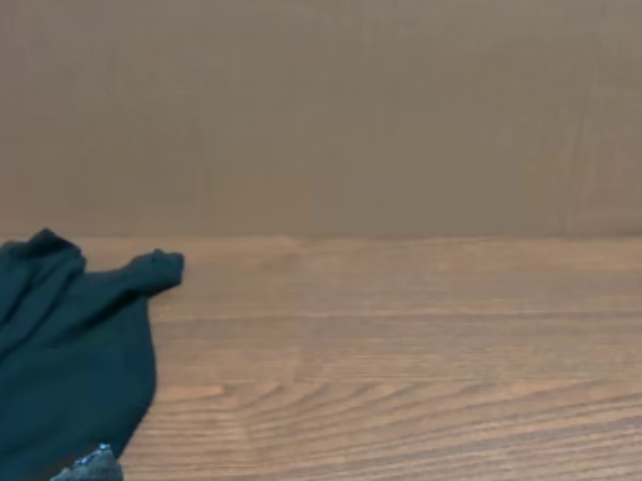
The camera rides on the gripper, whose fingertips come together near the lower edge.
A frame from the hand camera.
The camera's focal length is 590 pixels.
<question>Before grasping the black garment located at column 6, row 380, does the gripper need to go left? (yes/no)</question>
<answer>Yes.</answer>
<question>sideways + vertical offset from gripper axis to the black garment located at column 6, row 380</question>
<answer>Go 25.8 centimeters to the left and 15.8 centimeters down.</answer>
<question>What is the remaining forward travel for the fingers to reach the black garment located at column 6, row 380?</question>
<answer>Still 23.7 centimeters.</answer>
